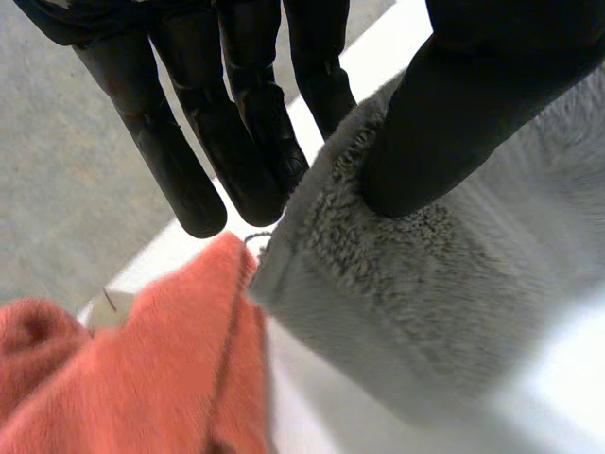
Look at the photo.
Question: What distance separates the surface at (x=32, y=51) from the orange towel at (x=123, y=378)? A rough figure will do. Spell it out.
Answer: five hundred thirty millimetres

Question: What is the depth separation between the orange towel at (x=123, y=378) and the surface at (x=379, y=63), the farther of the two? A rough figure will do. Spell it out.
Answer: three hundred fifty-six millimetres

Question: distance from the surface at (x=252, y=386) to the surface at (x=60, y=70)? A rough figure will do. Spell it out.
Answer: five hundred fifty millimetres

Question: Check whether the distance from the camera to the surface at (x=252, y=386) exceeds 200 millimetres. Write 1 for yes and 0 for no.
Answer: 1

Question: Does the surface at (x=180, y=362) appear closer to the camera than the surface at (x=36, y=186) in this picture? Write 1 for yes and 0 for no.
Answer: 1

